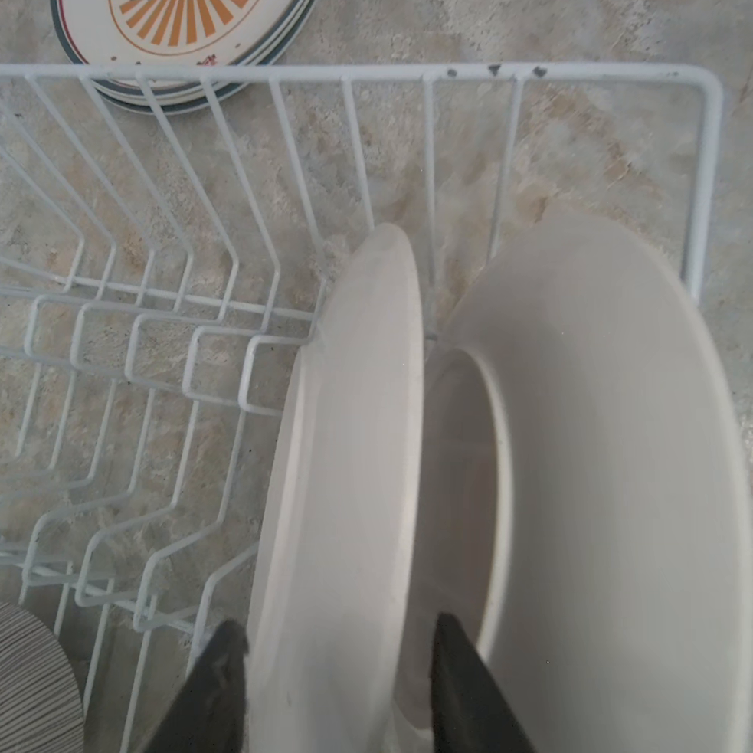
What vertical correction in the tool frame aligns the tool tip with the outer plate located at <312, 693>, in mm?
Down by 6 millimeters
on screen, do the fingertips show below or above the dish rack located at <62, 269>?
Below
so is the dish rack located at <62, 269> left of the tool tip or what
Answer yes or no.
Yes
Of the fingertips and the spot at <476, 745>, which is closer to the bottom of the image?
The spot at <476, 745>
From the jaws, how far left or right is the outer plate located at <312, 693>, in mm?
Left by 2 millimeters
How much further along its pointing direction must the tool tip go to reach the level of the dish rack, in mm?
About 250 millimeters
